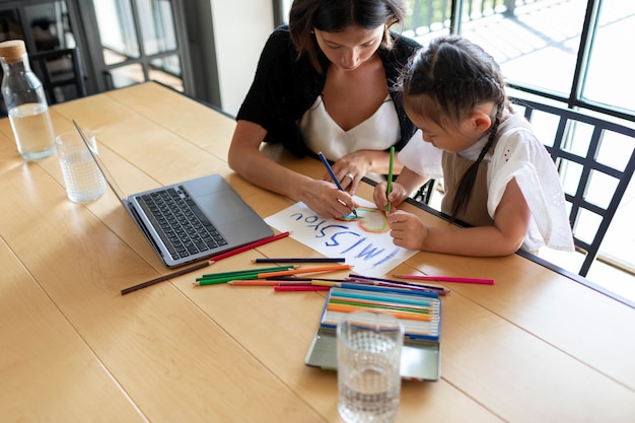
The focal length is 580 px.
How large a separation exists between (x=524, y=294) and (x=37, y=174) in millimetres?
1283

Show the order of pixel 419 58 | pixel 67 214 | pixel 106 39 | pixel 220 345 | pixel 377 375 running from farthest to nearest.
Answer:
pixel 106 39 → pixel 67 214 → pixel 419 58 → pixel 220 345 → pixel 377 375

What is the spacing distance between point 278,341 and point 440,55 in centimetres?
63

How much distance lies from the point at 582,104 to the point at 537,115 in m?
0.59

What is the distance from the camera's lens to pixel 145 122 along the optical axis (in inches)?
74.2

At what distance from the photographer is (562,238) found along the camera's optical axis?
1216 mm

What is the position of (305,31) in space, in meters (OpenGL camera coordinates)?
(-0.03, 0.43, -1.41)

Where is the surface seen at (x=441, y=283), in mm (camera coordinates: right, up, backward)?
(233, -135, -1098)

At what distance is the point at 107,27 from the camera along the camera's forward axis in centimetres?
275

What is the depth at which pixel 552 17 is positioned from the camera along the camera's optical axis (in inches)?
92.0

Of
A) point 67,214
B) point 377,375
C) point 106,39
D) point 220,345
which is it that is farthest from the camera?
point 106,39

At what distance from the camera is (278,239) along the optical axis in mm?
1260

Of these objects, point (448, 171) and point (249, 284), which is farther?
point (448, 171)

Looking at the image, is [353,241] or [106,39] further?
[106,39]

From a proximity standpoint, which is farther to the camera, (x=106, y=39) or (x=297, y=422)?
(x=106, y=39)

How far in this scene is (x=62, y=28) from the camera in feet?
8.44

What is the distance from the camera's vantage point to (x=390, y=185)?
1.33 m

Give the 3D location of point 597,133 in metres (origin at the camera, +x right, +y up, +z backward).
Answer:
(0.63, 0.18, -1.32)

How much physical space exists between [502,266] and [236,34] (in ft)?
7.32

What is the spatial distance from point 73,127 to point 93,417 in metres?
1.24

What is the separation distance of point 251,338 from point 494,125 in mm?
661

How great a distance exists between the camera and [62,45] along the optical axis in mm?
2609

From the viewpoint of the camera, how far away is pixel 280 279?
1.13 meters
